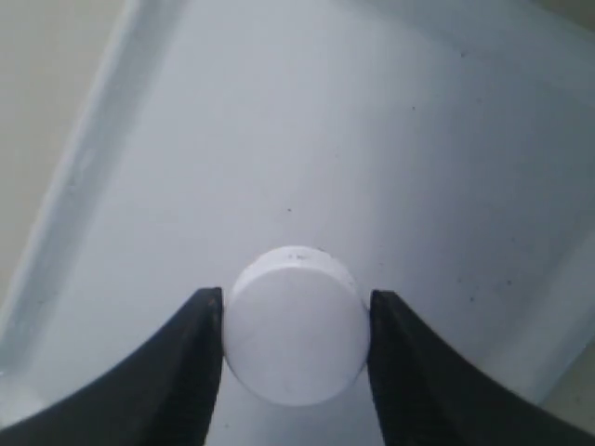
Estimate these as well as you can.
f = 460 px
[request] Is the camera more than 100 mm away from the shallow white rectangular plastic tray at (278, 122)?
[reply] Yes.
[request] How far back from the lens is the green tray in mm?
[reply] No green tray in this image.
